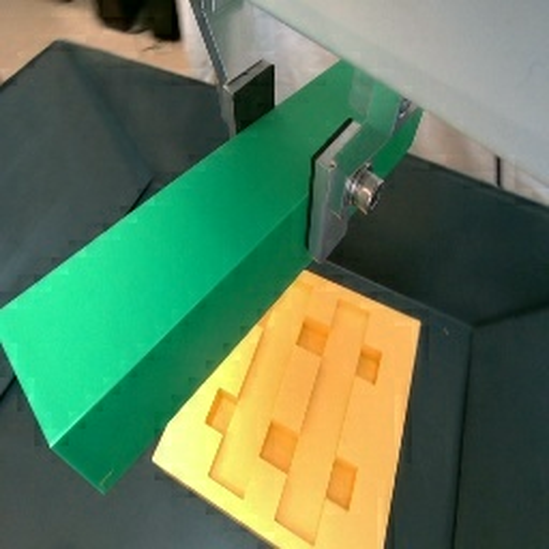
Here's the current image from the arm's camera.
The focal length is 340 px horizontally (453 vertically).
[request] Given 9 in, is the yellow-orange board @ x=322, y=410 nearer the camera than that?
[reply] No.
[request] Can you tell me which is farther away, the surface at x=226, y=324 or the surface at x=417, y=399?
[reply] surface at x=417, y=399
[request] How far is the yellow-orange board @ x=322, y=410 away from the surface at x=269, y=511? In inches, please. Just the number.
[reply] 3.8
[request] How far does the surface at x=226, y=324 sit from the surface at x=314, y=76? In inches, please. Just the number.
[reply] 17.6
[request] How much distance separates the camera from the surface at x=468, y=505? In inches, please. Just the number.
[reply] 13.7
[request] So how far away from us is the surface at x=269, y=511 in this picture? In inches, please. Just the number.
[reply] 12.5
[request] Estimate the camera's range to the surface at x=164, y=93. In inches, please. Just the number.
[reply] 18.5
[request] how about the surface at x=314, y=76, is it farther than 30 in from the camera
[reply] No.
